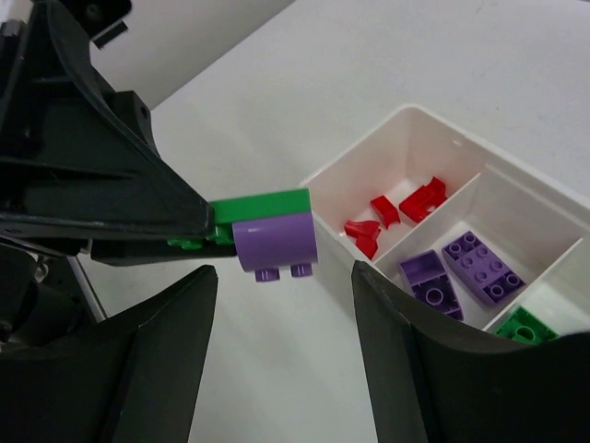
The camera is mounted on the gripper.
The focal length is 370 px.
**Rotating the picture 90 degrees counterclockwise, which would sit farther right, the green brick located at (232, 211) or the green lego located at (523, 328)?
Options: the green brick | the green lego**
the green lego

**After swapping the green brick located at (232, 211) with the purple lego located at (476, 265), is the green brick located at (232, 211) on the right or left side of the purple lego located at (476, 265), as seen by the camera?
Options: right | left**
right

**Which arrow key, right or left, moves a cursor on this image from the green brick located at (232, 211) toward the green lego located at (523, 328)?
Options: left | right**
right

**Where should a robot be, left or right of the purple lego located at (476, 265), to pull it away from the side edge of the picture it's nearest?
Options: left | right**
left

